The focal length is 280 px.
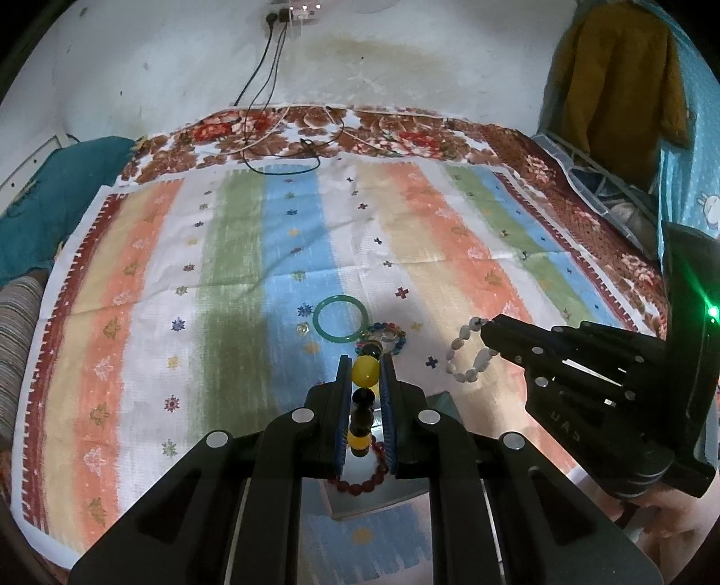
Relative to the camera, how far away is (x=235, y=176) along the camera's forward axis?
0.57 metres

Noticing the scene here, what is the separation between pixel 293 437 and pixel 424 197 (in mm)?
628

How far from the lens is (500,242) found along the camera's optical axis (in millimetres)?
550

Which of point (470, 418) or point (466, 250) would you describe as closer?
point (470, 418)

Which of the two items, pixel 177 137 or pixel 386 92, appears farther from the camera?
pixel 386 92

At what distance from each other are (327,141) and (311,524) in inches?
33.79

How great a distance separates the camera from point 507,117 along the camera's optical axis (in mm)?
939

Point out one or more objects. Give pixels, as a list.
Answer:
- dark red bead bracelet [366,485]
- white stone bracelet [466,351]
- yellow-and-dark bead bracelet [365,374]
- clear box [446,405]
- multicoloured bead bracelet [387,335]
- green bangle [339,321]

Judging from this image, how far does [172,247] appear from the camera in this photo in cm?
40.9

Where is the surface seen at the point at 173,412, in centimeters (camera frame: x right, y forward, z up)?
(-22.3, 24.5, -13.5)

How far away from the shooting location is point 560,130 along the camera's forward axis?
869mm

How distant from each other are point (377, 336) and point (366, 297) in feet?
0.21

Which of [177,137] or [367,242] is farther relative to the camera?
[177,137]

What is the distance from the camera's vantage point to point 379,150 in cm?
74.5

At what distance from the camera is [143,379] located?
0.26 m

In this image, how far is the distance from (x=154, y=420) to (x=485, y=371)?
42.7 cm

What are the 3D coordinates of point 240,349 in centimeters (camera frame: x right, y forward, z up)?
(-15.6, 31.9, -6.6)

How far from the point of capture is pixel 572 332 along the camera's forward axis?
0.459ft
